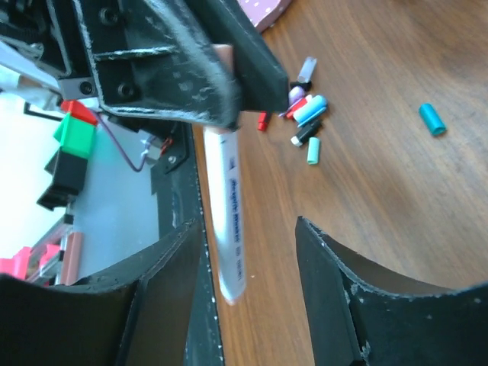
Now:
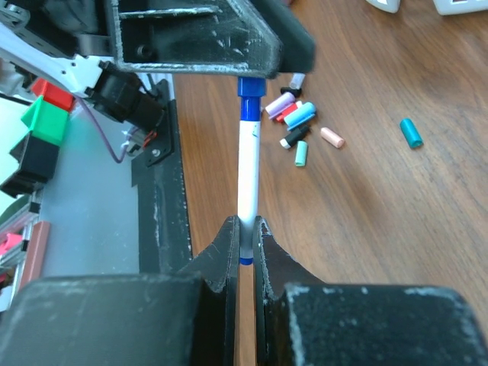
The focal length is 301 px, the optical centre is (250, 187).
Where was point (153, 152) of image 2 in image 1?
[169, 159]
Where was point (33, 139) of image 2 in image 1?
[63, 154]
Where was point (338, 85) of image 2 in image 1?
[350, 73]
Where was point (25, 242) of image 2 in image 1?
[62, 252]
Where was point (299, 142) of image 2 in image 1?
[310, 139]
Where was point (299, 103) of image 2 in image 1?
[309, 97]
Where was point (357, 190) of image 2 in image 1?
[374, 186]
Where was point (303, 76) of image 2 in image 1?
[311, 68]
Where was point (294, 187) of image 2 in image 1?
[308, 187]
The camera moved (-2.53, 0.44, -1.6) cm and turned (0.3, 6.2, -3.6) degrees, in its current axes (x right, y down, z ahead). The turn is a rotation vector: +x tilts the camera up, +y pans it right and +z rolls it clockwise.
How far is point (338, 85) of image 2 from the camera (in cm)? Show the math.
Match in image 1: (350, 73)
Lens distortion: small
With the camera's turn undone = (350, 73) rotated by (-0.3, -6.2, 3.6) degrees = (321, 84)
Shift in x = 321 - 338 = -17 px
Pixels from centre = 321 - 250 = 71 px
Depth = (focal length * move right - pixels from centre * move ahead) / shift = (301 * (-2.53) - 71 * (-1.6)) / (-17) = (-761.53 - (-113.6)) / (-17) = -647.93 / (-17) = 38.1 cm
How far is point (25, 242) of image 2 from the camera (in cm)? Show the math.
Match in image 1: (62, 252)
Lens distortion: small
With the camera's turn undone = (62, 252) rotated by (-0.3, -6.2, 3.6) degrees = (9, 245)
Shift in x = 9 - 25 = -16 px
Pixels from centre = 9 - 250 = -241 px
Depth = (focal length * move right - pixels from centre * move ahead) / shift = (301 * (-2.53) - (-241) * (-1.6)) / (-16) = (-761.53 - 385.6) / (-16) = -1147.13 / (-16) = 71.7 cm
